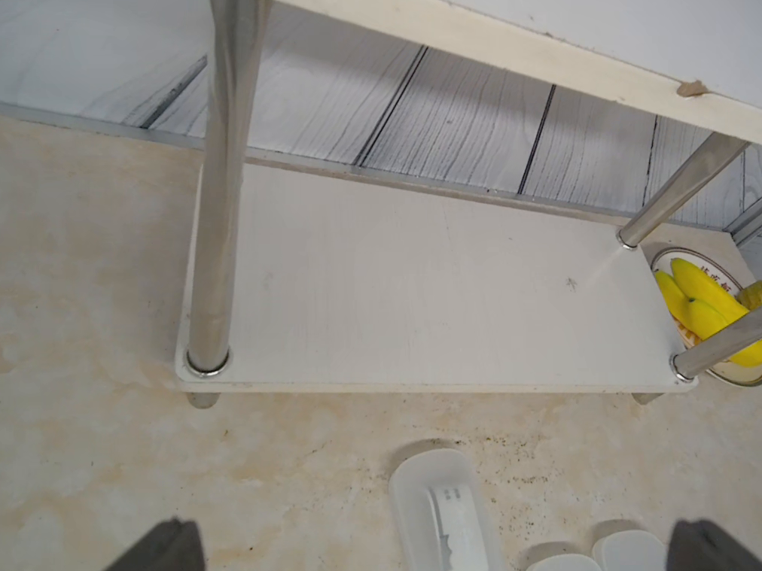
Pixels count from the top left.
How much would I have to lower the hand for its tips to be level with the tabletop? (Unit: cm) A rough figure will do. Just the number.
32
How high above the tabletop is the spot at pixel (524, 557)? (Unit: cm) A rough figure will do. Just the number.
0
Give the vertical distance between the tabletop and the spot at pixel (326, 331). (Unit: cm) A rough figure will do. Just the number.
6
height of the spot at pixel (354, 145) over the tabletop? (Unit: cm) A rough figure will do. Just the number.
2
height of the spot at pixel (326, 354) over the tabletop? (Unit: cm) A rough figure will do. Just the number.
6
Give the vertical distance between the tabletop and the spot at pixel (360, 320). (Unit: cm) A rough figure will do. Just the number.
6
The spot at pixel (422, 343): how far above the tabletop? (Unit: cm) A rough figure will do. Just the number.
6
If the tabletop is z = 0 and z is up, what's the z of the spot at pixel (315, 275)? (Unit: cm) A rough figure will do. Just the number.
6
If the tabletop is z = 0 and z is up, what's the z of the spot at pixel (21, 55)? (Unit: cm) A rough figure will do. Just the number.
5
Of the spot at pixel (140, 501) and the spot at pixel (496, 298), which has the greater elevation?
spot at pixel (496, 298)
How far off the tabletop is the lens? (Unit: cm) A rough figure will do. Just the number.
41
